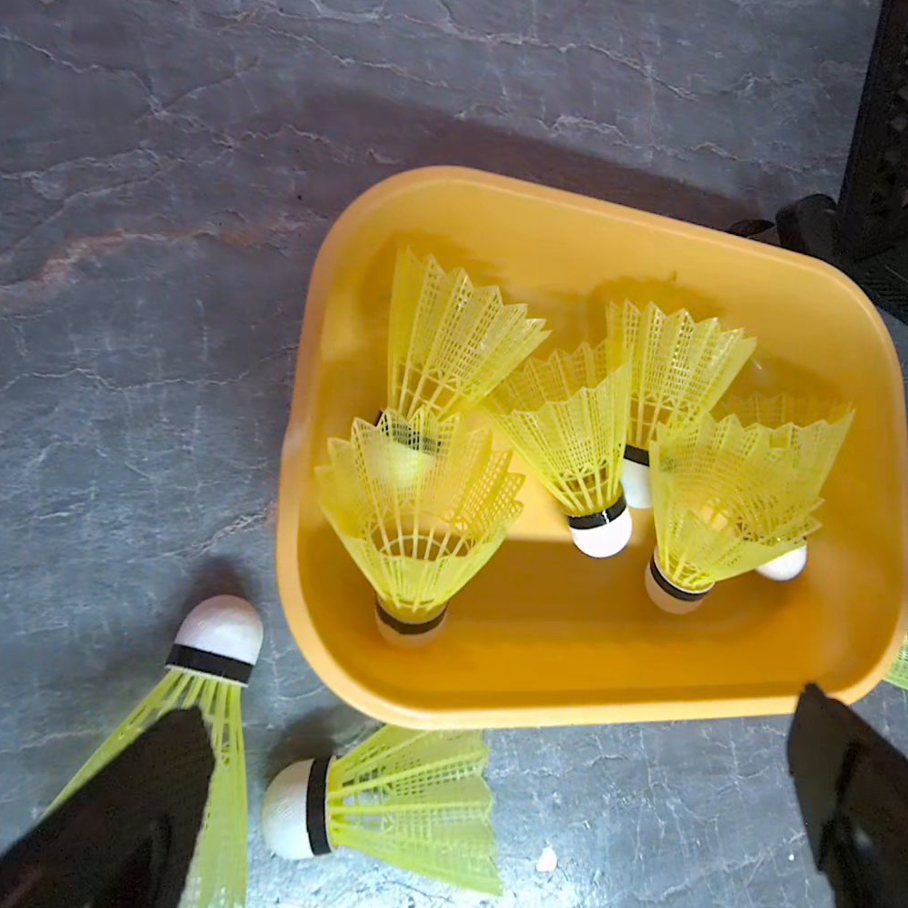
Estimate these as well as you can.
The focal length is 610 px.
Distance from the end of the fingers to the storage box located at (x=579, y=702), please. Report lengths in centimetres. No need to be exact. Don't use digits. Eleven centimetres
